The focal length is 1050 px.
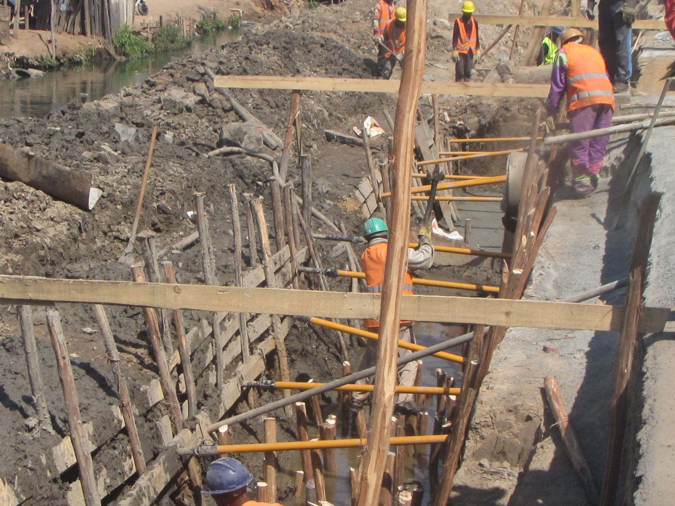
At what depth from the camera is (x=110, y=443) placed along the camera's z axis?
588 centimetres

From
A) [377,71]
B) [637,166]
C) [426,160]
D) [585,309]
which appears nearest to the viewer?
[585,309]

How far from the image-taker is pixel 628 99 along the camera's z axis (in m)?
12.7

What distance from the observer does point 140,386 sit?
251 inches

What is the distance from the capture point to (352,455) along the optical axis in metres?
8.01

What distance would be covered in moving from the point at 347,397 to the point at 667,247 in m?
2.51

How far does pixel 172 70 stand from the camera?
18.1 meters

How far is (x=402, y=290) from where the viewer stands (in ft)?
11.0

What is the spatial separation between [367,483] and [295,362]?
247 inches

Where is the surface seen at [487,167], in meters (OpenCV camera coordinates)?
(2.50, -1.43, 17.37)

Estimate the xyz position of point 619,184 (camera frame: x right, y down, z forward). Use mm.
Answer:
(3028, -745, 11240)

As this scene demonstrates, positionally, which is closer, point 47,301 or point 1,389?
point 47,301

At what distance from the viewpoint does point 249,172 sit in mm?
12638

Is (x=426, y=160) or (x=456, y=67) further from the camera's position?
(x=456, y=67)

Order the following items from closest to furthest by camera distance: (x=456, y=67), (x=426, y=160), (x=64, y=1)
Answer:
(x=426, y=160), (x=456, y=67), (x=64, y=1)

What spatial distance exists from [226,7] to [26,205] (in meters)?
33.6

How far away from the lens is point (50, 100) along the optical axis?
2409 centimetres

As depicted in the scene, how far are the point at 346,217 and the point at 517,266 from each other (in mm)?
6566

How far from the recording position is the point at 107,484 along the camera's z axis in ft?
18.7

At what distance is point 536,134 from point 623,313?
4263mm

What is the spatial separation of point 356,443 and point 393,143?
10.3 ft

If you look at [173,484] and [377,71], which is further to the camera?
[377,71]

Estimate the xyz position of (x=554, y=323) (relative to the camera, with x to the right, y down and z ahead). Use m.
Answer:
(0.68, 0.22, 3.32)
